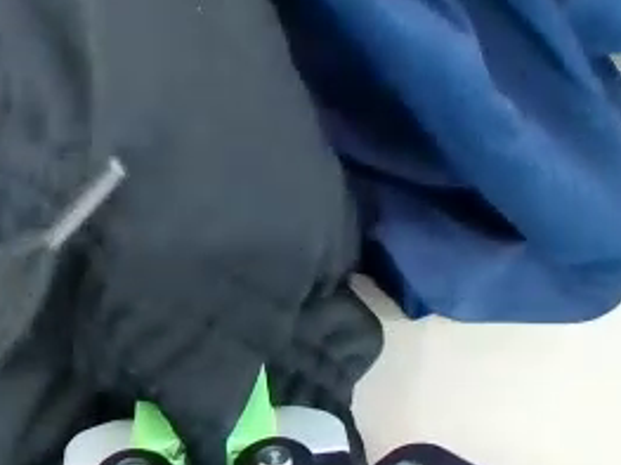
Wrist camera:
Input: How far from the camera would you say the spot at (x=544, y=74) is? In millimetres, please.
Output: Around 151 mm.
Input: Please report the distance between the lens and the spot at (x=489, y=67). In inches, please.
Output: Around 6 in.
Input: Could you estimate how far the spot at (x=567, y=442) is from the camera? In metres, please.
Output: Around 0.27 m.
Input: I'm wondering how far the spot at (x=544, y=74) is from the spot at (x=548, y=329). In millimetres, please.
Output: Around 132 mm.
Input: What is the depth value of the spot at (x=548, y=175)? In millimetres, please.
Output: Around 150 mm.
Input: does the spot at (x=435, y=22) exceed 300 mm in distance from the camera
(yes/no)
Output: No.
